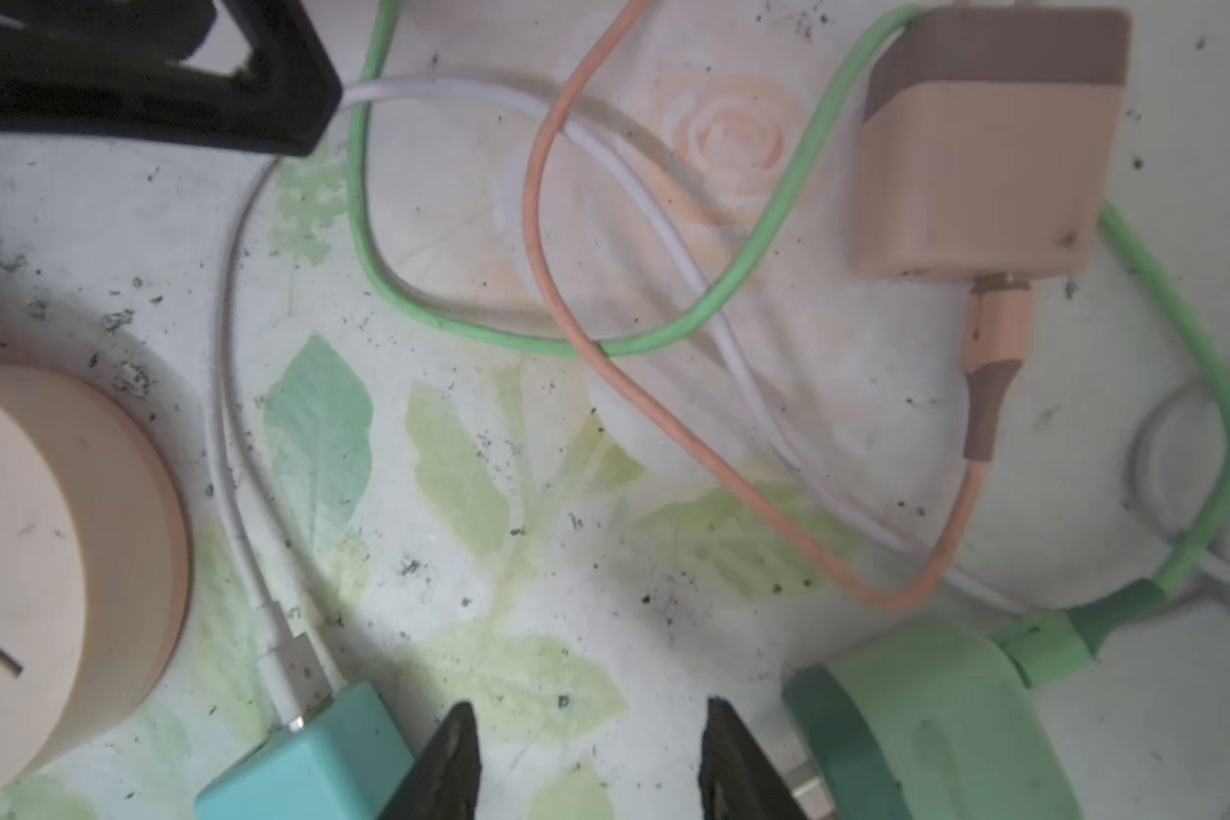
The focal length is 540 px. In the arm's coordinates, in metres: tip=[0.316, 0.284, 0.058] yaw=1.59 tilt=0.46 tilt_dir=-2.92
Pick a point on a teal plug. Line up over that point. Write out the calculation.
Teal plug: at (302, 781)
Spot straight below the gripper: (602, 628)
Error right in the picture ≈ -0.065 m
Error up in the picture ≈ -0.024 m
Picture right, in the arm's axes = (cos(yaw), sin(yaw)) = (cos(1.59), sin(1.59)) = (-0.019, 1.000)
Picture up, in the arm's axes = (-sin(yaw), cos(yaw)) = (-1.000, -0.019)
Move = error right · picture right + error up · picture up = -0.065 · (-0.019, 1.000) + (-0.024) · (-1.000, -0.019) = (0.025, -0.065) m
Target = tip + move = (0.316, 0.284) + (0.025, -0.065) = (0.341, 0.219) m
Length of the move = √(0.025² + (-0.065)²) = 0.070 m
Lined up already (within 0.02 m)? 0.070 ≥ 0.02, so no
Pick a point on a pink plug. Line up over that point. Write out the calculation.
Pink plug: at (991, 149)
Spot straight below the gripper: (602, 628)
Error right in the picture ≈ 0.078 m
Error up in the picture ≈ 0.100 m
Picture right, in the arm's axes = (cos(yaw), sin(yaw)) = (cos(1.59), sin(1.59)) = (-0.019, 1.000)
Picture up, in the arm's axes = (-sin(yaw), cos(yaw)) = (-1.000, -0.019)
Move = error right · picture right + error up · picture up = 0.078 · (-0.019, 1.000) + 0.100 · (-1.000, -0.019) = (-0.101, 0.076) m
Target = tip + move = (0.316, 0.284) + (-0.101, 0.076) = (0.215, 0.360) m
Length of the move = √((-0.101)² + 0.076²) = 0.126 m
Lined up already (within 0.02 m)? 0.126 ≥ 0.02, so no
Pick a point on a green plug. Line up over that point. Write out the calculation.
Green plug: at (933, 746)
Spot straight below the gripper: (602, 628)
Error right in the picture ≈ 0.069 m
Error up in the picture ≈ -0.011 m
Picture right, in the arm's axes = (cos(yaw), sin(yaw)) = (cos(1.59), sin(1.59)) = (-0.019, 1.000)
Picture up, in the arm's axes = (-sin(yaw), cos(yaw)) = (-1.000, -0.019)
Move = error right · picture right + error up · picture up = 0.069 · (-0.019, 1.000) + (-0.011) · (-1.000, -0.019) = (0.010, 0.069) m
Target = tip + move = (0.316, 0.284) + (0.010, 0.069) = (0.326, 0.353) m
Length of the move = √(0.010² + 0.069²) = 0.070 m
Lined up already (within 0.02 m)? 0.070 ≥ 0.02, so no
